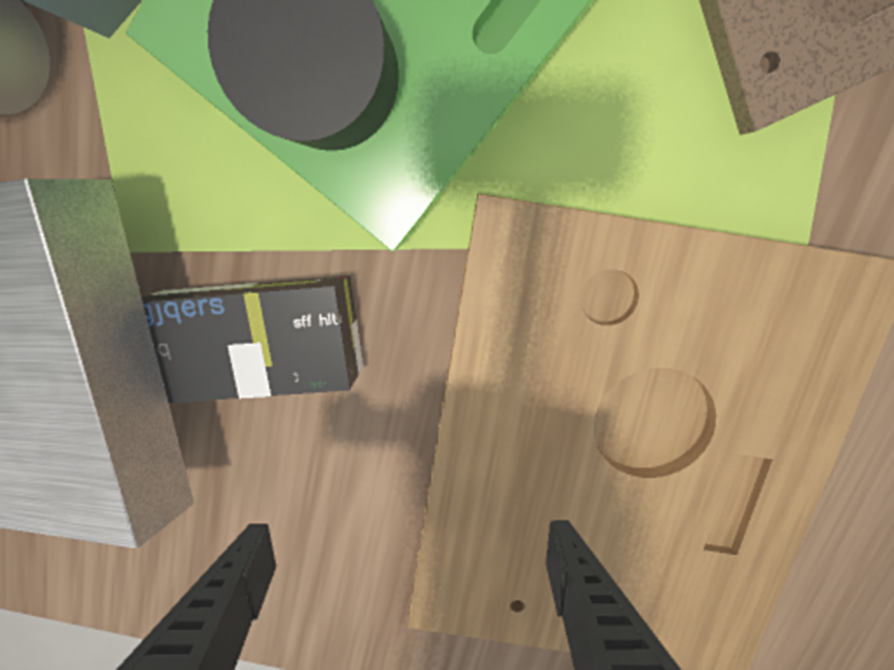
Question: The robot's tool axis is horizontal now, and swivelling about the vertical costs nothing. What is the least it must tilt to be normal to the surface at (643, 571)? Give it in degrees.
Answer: 90

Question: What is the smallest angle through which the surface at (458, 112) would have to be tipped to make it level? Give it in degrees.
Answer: 0

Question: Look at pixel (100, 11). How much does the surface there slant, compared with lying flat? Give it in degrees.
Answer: 90

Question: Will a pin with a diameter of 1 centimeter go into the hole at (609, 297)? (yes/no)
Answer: Yes

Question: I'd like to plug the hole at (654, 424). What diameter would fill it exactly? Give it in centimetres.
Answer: 5

